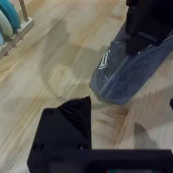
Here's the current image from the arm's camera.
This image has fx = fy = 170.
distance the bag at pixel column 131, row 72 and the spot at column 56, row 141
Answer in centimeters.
Approximately 18.9 cm.
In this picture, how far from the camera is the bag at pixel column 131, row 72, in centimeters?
Looks like 26.7 cm.
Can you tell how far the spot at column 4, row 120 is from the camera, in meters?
About 0.287 m.
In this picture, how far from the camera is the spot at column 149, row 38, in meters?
It's roughly 0.183 m from the lens.
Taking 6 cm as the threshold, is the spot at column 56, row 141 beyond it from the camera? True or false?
true
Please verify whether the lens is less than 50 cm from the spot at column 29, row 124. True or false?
true
